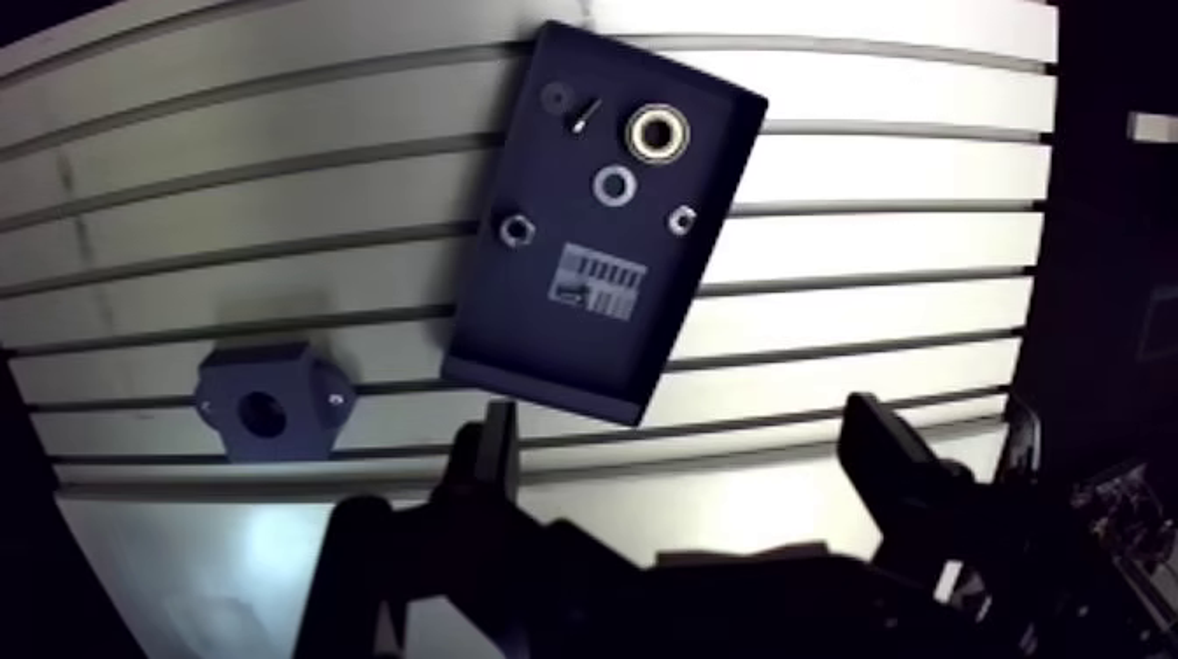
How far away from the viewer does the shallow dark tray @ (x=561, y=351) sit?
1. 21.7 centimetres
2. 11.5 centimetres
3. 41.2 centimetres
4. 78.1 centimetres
3. 41.2 centimetres
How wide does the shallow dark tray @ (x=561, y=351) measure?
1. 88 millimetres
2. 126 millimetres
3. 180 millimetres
2. 126 millimetres
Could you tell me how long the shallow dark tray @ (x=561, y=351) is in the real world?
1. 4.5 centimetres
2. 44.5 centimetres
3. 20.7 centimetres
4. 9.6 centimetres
3. 20.7 centimetres
